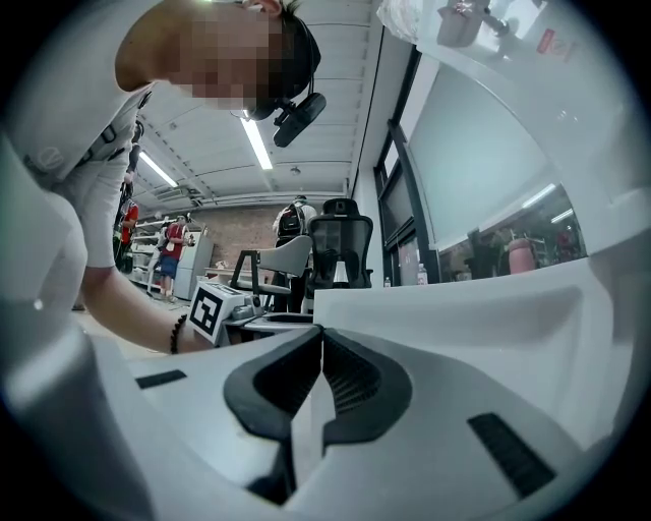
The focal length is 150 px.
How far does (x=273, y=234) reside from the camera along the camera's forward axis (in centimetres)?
315.3

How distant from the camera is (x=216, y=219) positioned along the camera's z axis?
327.4cm

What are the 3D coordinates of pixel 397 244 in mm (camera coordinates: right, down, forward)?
(812, -150, 1760)

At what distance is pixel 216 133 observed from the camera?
1.79 m

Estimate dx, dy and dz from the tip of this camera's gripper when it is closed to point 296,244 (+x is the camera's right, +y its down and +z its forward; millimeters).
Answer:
(-208, -134, 869)

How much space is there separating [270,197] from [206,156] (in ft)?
5.15

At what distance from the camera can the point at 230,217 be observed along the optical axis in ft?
10.75

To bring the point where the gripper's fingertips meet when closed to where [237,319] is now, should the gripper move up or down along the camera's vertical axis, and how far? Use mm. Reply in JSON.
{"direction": "down", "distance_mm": 30}

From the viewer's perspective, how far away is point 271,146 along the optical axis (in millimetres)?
2207

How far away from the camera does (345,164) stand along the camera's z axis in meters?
2.62

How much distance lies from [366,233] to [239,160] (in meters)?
2.90

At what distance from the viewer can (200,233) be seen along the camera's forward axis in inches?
104.64

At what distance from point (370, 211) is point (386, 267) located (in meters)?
0.85

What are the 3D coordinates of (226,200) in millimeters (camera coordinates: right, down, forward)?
(-2460, -1338, 3131)

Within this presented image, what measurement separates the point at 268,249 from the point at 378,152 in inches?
90.30

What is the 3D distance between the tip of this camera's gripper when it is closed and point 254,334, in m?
0.11

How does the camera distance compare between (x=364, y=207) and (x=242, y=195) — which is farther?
(x=242, y=195)

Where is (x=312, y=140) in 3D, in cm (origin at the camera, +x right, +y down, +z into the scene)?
(-27.8, -190.4, 215.5)

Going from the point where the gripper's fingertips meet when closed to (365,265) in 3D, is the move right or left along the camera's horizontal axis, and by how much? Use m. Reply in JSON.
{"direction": "right", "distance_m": 0.291}

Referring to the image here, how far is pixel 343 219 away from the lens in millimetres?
1157

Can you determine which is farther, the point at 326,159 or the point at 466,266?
the point at 326,159

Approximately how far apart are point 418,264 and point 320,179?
2.55m

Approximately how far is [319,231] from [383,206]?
1.41m

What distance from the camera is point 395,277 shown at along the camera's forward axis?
1890 mm

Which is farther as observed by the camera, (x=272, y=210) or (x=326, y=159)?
(x=272, y=210)

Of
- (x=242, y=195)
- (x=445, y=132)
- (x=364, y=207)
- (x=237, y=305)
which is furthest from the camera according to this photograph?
(x=242, y=195)

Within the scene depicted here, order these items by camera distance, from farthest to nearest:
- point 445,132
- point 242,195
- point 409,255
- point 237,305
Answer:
1. point 242,195
2. point 409,255
3. point 445,132
4. point 237,305
